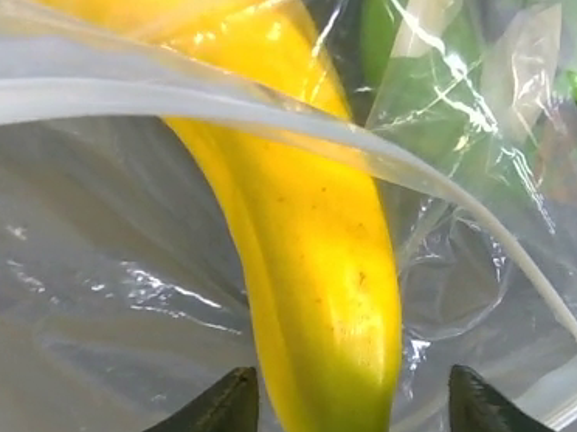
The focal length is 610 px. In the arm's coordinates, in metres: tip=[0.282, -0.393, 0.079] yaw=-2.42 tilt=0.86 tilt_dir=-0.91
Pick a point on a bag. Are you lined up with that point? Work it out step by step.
Bag: at (45, 291)
Spot straight below the gripper: (351, 382)
Error right in the image ~ -0.101 m
Error up in the image ~ 0.023 m
Image right, in the arm's axes = (cos(yaw), sin(yaw)) = (cos(-2.42), sin(-2.42)) = (-0.751, -0.661)
Image up, in the arm's axes = (-sin(yaw), cos(yaw)) = (0.661, -0.751)
Move = error right * image right + error up * image up = -0.101 * (-0.751, -0.661) + 0.023 * (0.661, -0.751) = (0.091, 0.049) m
Target = tip + move = (0.282, -0.393) + (0.091, 0.049) = (0.373, -0.344) m
Length of the move = sqrt(0.091**2 + 0.049**2) = 0.103 m
Lined up (within 0.02 m)? 0.103 >= 0.02, so no
